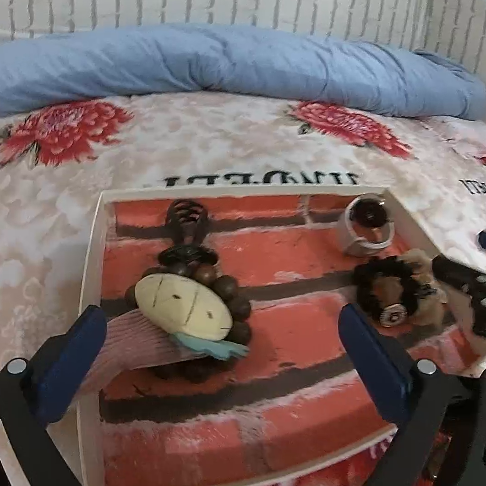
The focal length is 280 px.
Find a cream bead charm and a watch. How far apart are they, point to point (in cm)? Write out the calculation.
Cream bead charm: pixel (181, 307), depth ≈ 14.8 cm
Watch: pixel (364, 222), depth ≈ 28.7 cm
Gap in the image plane ≈ 18.8 cm
Depth gap = 28.7 - 14.8 = 13.9 cm
Straight-line distance = √(gap in the image plane² + depth gap²) = √(18.8² + 13.9²) = 23.4 cm
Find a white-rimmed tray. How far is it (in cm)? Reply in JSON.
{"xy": [90, 257], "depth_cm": 19.1}
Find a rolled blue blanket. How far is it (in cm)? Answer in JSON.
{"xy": [174, 64], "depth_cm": 51.6}
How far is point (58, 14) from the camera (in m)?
0.635
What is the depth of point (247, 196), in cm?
27.9
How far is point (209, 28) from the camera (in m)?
0.584
